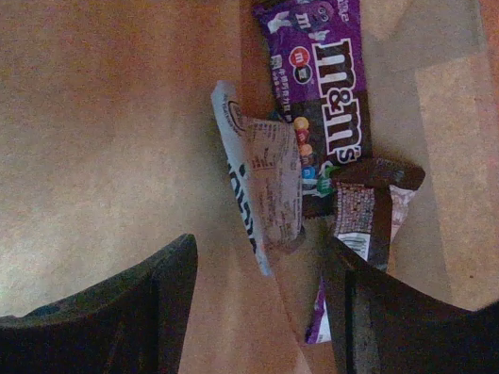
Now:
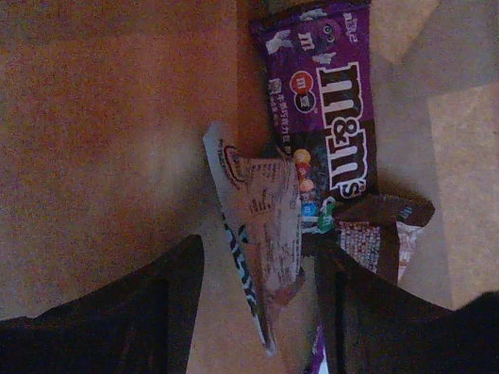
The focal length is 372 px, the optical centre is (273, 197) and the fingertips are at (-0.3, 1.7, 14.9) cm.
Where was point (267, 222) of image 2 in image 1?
[269, 178]
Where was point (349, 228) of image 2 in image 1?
[345, 188]
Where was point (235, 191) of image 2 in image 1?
[237, 138]
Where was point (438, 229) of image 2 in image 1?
[428, 191]
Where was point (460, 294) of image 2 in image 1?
[451, 252]
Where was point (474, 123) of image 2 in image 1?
[457, 92]
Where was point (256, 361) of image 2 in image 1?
[260, 306]
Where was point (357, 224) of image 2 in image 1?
[352, 185]
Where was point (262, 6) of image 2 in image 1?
out of view
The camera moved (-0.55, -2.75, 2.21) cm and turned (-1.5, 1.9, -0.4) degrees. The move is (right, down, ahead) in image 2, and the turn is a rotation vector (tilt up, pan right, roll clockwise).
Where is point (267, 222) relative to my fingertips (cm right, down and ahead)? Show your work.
Same point in image 1: (269, 178)
Lens distortion: small
Without the rotation = (269, 178) rotated by (1.5, -1.9, 0.4) degrees = (257, 168)
Shift in y = 168 - 222 = -54 px
Pixels from centre = 168 - 197 = -29 px
Depth = (focal length · move down - pixels from centre · move ahead) / shift = (372 · (-2.75) - (-29) · 2.21) / (-54) = (-1023 - (-64.09)) / (-54) = -958.91 / (-54) = 17.8 cm
Right of the camera = (x - centre x) · depth / focal length = (267 - 273) · 17.8 / 372 = -0.3 cm
Down from the camera = (y - centre y) · depth / focal length = (222 - 197) · 17.8 / 372 = 1.2 cm
From the fingertips = (right, down, depth) - fingertips = (-0.3, 1.2, 17.8) - (-0.3, 1.7, 14.9) = (0.0, -0.5, 2.9) cm
Between the fingers? no
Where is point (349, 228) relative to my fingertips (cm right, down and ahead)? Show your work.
Same point in image 1: (345, 188)
Lens distortion: small
Without the rotation = (345, 188) rotated by (1.5, -1.9, 0.4) degrees = (332, 179)
Shift in y = 179 - 228 = -49 px
Pixels from centre = 179 - 197 = -18 px
Depth = (focal length · move down - pixels from centre · move ahead) / shift = (372 · (-2.75) - (-18) · 2.21) / (-49) = (-1023 - (-39.78)) / (-49) = -983.22 / (-49) = 20.1 cm
Right of the camera = (x - centre x) · depth / focal length = (349 - 273) · 20.1 / 372 = 4.1 cm
Down from the camera = (y - centre y) · depth / focal length = (228 - 197) · 20.1 / 372 = 1.7 cm
From the fingertips = (right, down, depth) - fingertips = (4.1, 1.7, 20.1) - (-0.3, 1.7, 14.9) = (4.4, 0.0, 5.2) cm
Between the fingers? no
